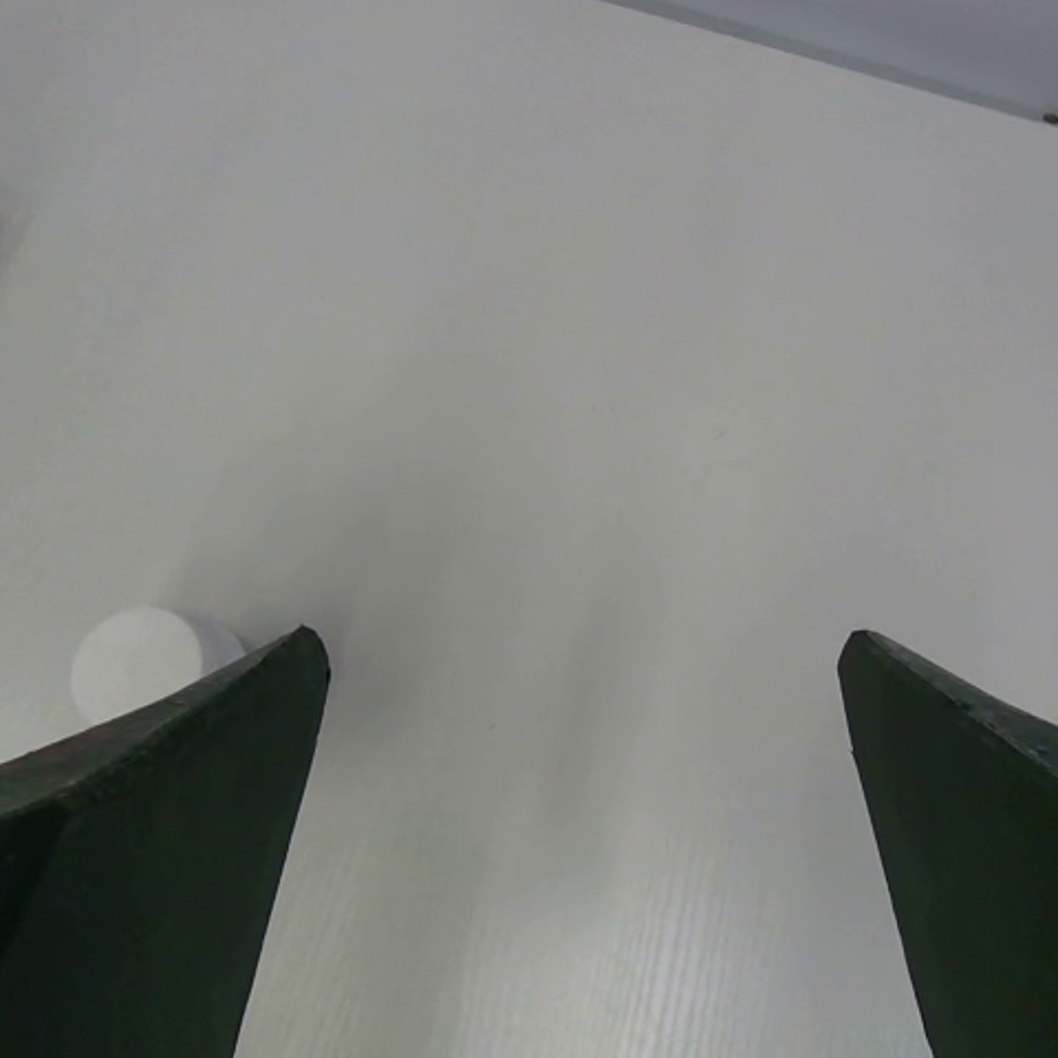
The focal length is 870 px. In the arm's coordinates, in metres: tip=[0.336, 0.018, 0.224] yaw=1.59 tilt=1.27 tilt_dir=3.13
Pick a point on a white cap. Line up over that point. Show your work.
White cap: at (148, 651)
Going straight down, the gripper lands at: (539, 789)
Error right in the image ≈ -0.123 m
Error up in the image ≈ 0.029 m
Image right, in the arm's axes = (cos(yaw), sin(yaw)) = (cos(1.59), sin(1.59)) = (-0.019, 1.000)
Image up, in the arm's axes = (-sin(yaw), cos(yaw)) = (-1.000, -0.019)
Move = error right × image right + error up × image up = -0.123 × (-0.019, 1.000) + 0.029 × (-1.000, -0.019) = (-0.027, -0.124) m
New position = tip + move = (0.336, 0.018) + (-0.027, -0.124) = (0.309, -0.106) m
Distance to move = √((-0.027)² + (-0.124)²) = 0.127 m
Lined up before moving (within 0.02 m)? 0.127 ≥ 0.02, so no
